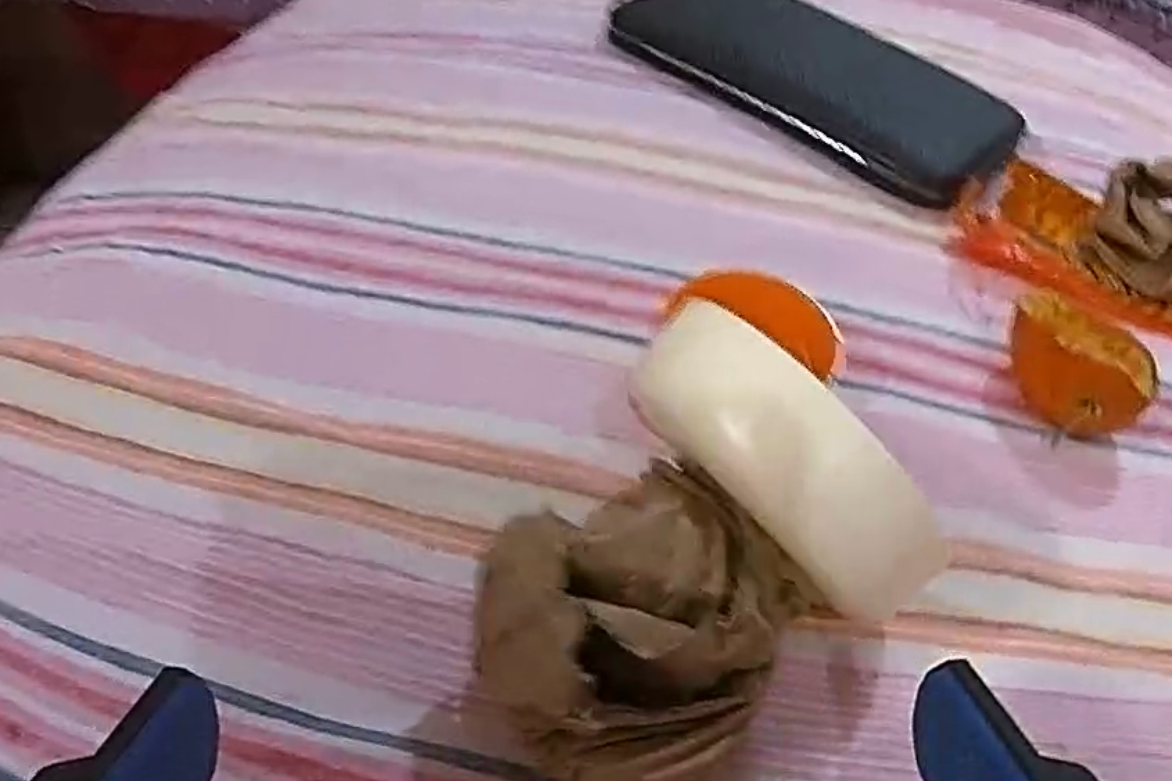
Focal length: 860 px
Does the beige rag seen at 627,640 have a width larger than 2 cm? (Y/N) Answer: Y
For my depth test, please say which of the black case and the beige rag seen at 627,640 is the farther object. Use a full sentence. Answer: As for the black case and the beige rag seen at 627,640, the farther away is the black case.
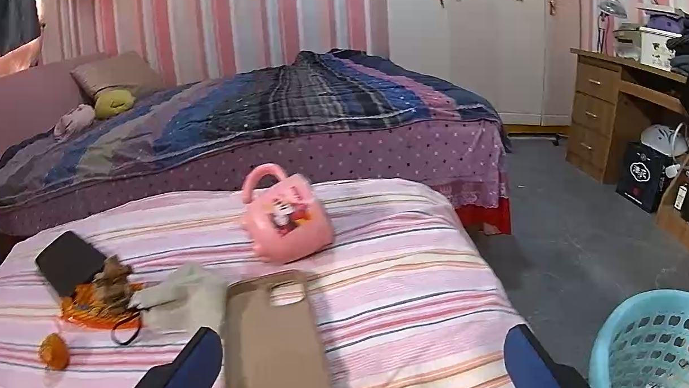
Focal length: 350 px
Does the pink toy bag have a width larger than 5 cm? (Y/N) Answer: Y
For my depth test, please say which of the tan phone case and the pink toy bag is the farther object. Use a full sentence. Answer: As for the tan phone case and the pink toy bag, the farther away is the pink toy bag.
